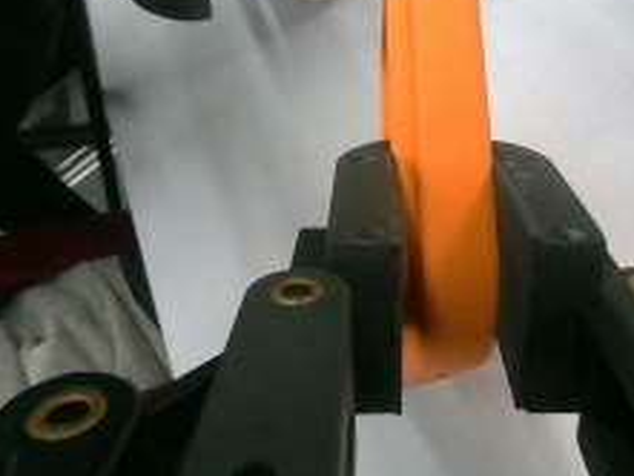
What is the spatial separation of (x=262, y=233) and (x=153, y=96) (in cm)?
13.5

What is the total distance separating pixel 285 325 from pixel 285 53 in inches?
11.58

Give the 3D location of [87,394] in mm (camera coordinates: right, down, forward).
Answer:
(-22, 15, 65)

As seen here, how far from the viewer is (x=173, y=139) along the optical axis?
0.36m

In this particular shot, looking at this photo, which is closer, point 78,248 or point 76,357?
point 76,357

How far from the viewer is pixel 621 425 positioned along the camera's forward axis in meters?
0.07

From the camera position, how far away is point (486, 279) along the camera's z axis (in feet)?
0.26

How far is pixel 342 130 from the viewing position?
11.94 inches

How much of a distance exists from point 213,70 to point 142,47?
0.235 feet

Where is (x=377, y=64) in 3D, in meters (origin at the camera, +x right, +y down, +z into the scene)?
(0.031, -0.087, 0.306)

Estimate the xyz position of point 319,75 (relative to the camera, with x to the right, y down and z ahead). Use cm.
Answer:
(0.2, -8.4, 32.3)

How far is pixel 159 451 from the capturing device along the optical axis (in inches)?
2.66

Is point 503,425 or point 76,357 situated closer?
point 503,425

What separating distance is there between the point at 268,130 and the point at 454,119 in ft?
0.83

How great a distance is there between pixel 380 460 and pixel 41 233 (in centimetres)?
29.2

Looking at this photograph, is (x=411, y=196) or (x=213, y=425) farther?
(x=411, y=196)

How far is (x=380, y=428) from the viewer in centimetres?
24.7

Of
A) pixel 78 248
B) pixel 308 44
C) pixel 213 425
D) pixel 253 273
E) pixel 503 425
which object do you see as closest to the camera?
pixel 213 425

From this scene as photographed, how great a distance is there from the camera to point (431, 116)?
0.08 m

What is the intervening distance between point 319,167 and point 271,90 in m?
0.06

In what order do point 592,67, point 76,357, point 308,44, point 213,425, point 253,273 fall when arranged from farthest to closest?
point 76,357 → point 308,44 → point 253,273 → point 592,67 → point 213,425

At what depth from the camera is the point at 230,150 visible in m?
0.34

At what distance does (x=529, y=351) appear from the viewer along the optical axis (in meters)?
0.07
